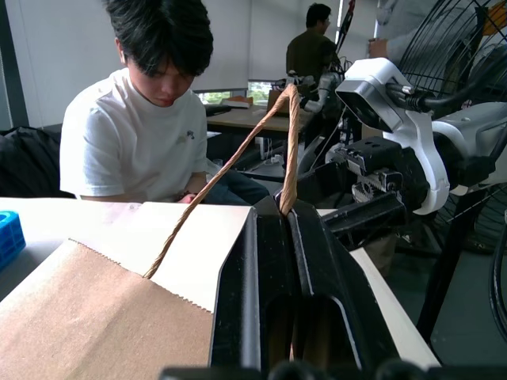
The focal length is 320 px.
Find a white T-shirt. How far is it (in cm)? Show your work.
Position in the image: (139, 142)
Endpoints: (63, 128), (205, 142)
Span in pixels = √((205 - 63)² + (142 - 128)²) = 143 px
Physical span ≈ 39.3 cm
Distance from the camera = focal length × physical span / span in pixels = 320 × 39.3 / 143 = 87.9 cm
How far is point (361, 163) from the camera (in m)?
0.208
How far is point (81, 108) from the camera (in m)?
0.755
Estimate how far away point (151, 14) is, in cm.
61.0
